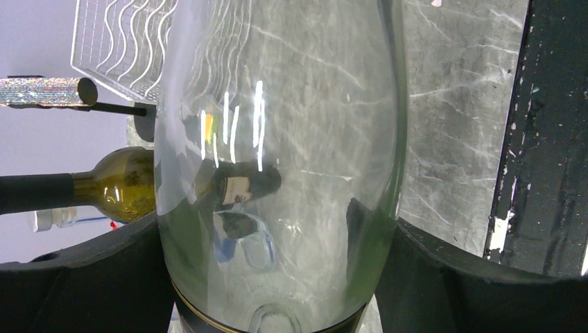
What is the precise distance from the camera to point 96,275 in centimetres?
6.9

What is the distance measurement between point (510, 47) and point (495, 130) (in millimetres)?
72

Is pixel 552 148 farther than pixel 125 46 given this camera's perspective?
No

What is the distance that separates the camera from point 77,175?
9.58 inches

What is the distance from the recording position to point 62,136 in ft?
1.931

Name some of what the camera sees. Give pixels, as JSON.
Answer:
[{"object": "clear wine bottle", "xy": [277, 159]}]

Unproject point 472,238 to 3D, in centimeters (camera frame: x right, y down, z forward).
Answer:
(16.7, 6.5, 27.6)

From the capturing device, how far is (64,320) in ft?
0.203

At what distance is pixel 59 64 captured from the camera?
569mm

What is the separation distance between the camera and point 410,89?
1.001 feet

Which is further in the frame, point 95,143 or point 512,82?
point 95,143

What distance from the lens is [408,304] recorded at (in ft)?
0.304

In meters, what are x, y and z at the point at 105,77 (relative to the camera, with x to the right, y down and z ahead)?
(-0.280, -0.136, 0.443)

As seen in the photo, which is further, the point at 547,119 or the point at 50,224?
the point at 50,224

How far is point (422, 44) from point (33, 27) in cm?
65.3

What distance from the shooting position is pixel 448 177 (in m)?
0.286

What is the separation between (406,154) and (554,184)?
4.77 inches

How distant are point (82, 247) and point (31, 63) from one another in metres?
0.651
